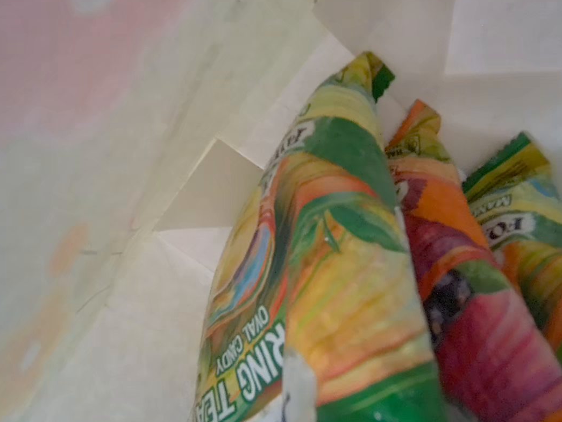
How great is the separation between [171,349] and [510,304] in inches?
5.78

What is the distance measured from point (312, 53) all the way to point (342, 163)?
0.08 metres

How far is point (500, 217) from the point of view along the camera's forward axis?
0.12 metres

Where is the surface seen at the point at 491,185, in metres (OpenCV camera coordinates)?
(0.087, -0.009, 0.147)

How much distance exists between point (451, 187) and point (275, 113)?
8.4cm

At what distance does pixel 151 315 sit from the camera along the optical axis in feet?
0.58

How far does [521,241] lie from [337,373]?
8.1cm

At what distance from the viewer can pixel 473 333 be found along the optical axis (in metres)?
0.07

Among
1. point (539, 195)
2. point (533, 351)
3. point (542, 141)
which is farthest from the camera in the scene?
point (542, 141)

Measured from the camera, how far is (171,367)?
0.17 meters

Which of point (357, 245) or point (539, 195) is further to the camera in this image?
point (539, 195)

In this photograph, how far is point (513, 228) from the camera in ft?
0.37

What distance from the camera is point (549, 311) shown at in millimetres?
87

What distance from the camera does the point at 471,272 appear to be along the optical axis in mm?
84

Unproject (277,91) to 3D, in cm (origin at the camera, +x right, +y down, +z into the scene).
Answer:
(-0.1, -4.8, 16.0)

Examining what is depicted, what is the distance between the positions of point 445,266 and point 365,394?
43 mm

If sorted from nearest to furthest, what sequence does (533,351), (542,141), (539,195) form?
1. (533,351)
2. (539,195)
3. (542,141)

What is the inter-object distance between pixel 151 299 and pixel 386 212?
0.465 ft

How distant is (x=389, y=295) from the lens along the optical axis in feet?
0.21

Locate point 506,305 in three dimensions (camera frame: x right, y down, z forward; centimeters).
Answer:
(4.9, 1.9, 7.6)

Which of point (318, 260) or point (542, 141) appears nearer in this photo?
point (318, 260)

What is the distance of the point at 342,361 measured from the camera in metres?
0.06
